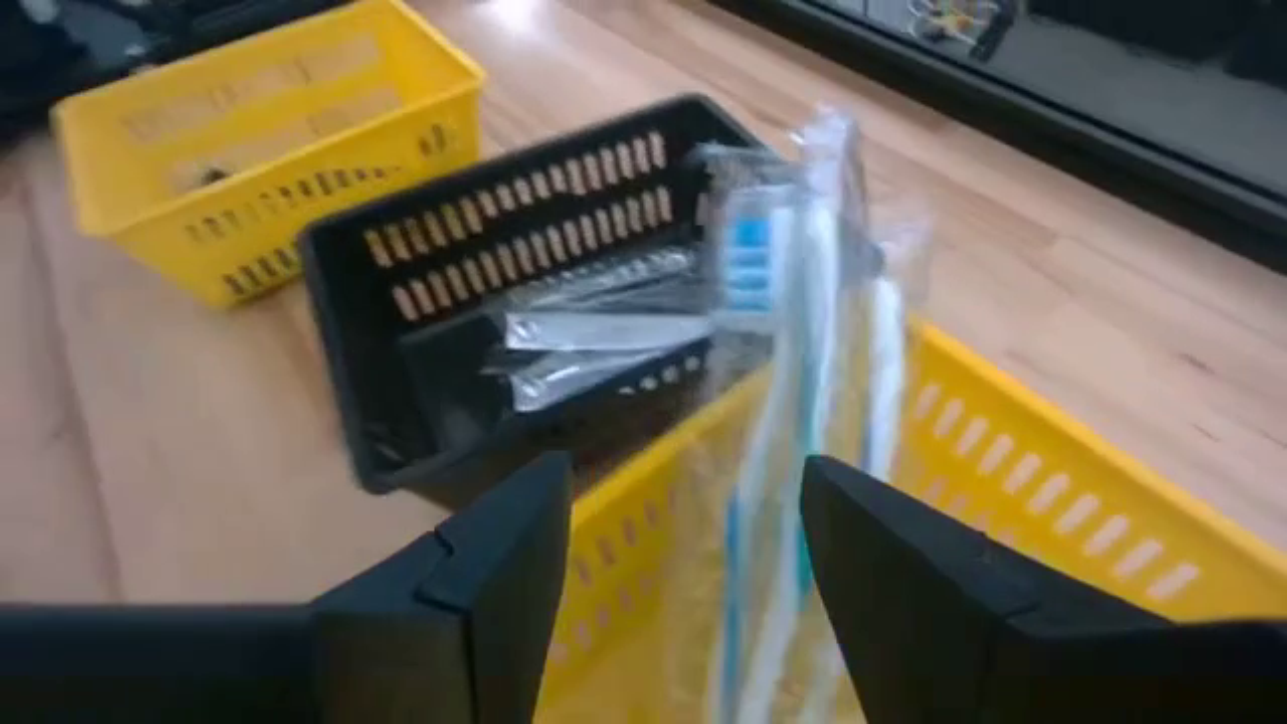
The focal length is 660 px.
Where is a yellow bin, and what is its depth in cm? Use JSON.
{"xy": [292, 123], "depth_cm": 32.8}
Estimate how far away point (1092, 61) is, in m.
0.350
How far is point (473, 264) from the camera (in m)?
0.248
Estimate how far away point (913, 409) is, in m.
0.174
